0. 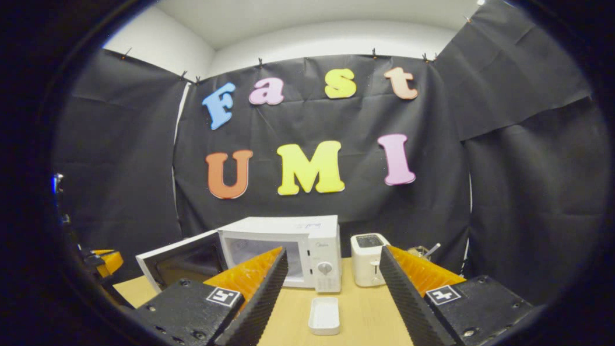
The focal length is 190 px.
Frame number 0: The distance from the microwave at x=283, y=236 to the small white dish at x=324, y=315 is 0.296 m.
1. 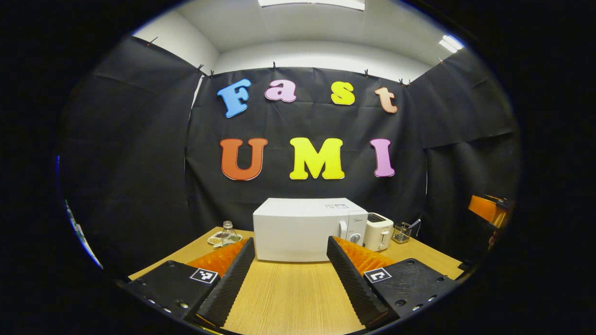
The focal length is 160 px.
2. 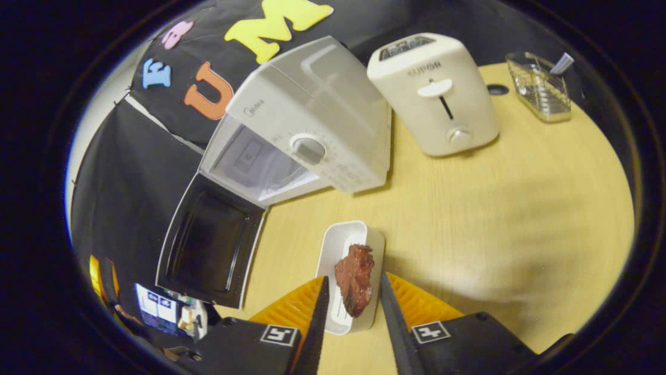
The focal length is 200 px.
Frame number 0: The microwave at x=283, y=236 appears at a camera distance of 0.544 m.
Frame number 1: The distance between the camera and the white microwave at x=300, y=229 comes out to 0.470 m.
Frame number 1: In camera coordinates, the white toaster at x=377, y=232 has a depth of 0.502 m.
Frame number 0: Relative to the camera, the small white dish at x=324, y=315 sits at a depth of 0.332 m.
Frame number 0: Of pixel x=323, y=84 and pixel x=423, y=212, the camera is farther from pixel x=323, y=84.
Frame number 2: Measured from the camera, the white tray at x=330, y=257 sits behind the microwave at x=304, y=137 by 0.034 m.
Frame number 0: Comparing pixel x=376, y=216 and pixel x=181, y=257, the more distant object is pixel x=376, y=216.
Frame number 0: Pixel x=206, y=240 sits 0.508 m from the camera.
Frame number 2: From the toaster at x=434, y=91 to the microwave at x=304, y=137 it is 0.147 m.
